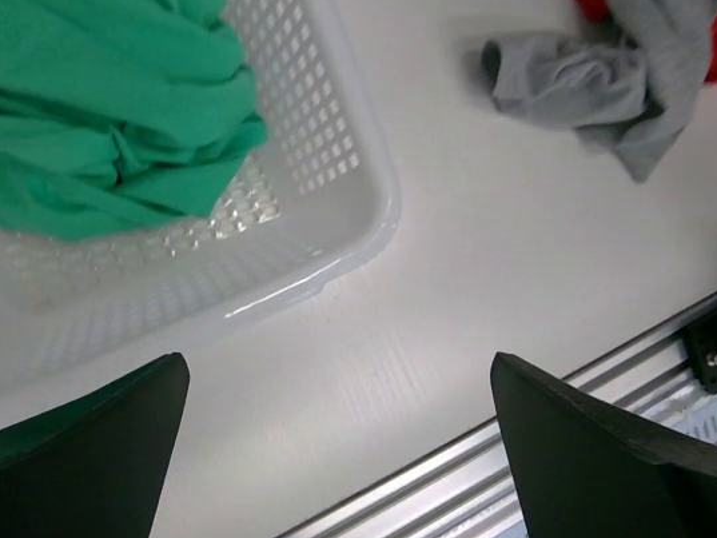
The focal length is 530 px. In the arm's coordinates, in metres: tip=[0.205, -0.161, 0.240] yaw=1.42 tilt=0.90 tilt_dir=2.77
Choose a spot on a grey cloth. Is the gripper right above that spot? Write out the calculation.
Grey cloth: pixel (626, 92)
Going straight down, the gripper lands at: (257, 322)
Offset right in the image ≈ 0.265 m
Offset up in the image ≈ 0.169 m
Image right, in the arm's axes = (cos(yaw), sin(yaw)) = (cos(1.42), sin(1.42)) = (0.150, 0.989)
Image up, in the arm's axes = (-sin(yaw), cos(yaw)) = (-0.989, 0.150)
Move = offset right × image right + offset up × image up = 0.265 × (0.150, 0.989) + 0.169 × (-0.989, 0.150) = (-0.127, 0.287) m
New position = tip + move = (0.205, -0.161) + (-0.127, 0.287) = (0.078, 0.126) m
Distance to move = √((-0.127)² + 0.287²) = 0.314 m
Lined up (within 0.02 m)? 0.314 ≥ 0.02, so no
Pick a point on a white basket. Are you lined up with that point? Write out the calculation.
White basket: pixel (15, 310)
Going straight down, the gripper lands at: (257, 322)
Offset right in the image ≈ -0.149 m
Offset up in the image ≈ 0.011 m
Image right, in the arm's axes = (cos(yaw), sin(yaw)) = (cos(1.42), sin(1.42)) = (0.150, 0.989)
Image up, in the arm's axes = (-sin(yaw), cos(yaw)) = (-0.989, 0.150)
Move = offset right × image right + offset up × image up = -0.149 × (0.150, 0.989) + 0.011 × (-0.989, 0.150) = (-0.033, -0.146) m
New position = tip + move = (0.205, -0.161) + (-0.033, -0.146) = (0.172, -0.307) m
Distance to move = √((-0.033)² + (-0.146)²) = 0.150 m
Lined up (within 0.02 m)? 0.150 ≥ 0.02, so no
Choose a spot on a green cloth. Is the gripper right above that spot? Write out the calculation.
Green cloth: pixel (83, 100)
Going straight down, the gripper lands at: (257, 322)
Offset right in the image ≈ -0.095 m
Offset up in the image ≈ 0.116 m
Image right, in the arm's axes = (cos(yaw), sin(yaw)) = (cos(1.42), sin(1.42)) = (0.150, 0.989)
Image up, in the arm's axes = (-sin(yaw), cos(yaw)) = (-0.989, 0.150)
Move = offset right × image right + offset up × image up = -0.095 × (0.150, 0.989) + 0.116 × (-0.989, 0.150) = (-0.129, -0.077) m
New position = tip + move = (0.205, -0.161) + (-0.129, -0.077) = (0.076, -0.238) m
Distance to move = √((-0.129)² + (-0.077)²) = 0.150 m
Lined up (within 0.02 m)? 0.150 ≥ 0.02, so no
